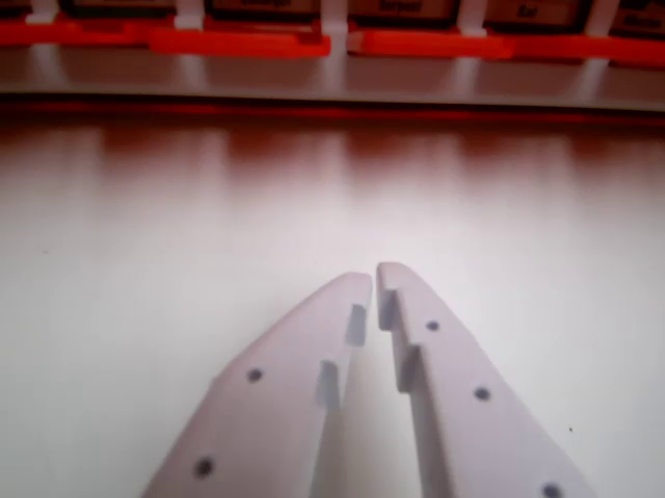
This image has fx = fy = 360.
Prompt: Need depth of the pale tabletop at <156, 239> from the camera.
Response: 0.090 m.

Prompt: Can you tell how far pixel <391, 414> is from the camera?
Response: 0.086 m.

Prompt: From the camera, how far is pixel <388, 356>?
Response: 0.088 m.

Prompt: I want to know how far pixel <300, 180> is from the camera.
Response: 0.096 m.

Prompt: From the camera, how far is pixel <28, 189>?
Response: 0.090 m.

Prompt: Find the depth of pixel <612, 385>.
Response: 0.090 m.

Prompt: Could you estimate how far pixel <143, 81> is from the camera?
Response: 0.084 m.

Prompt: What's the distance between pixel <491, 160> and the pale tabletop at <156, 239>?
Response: 0.091 m.

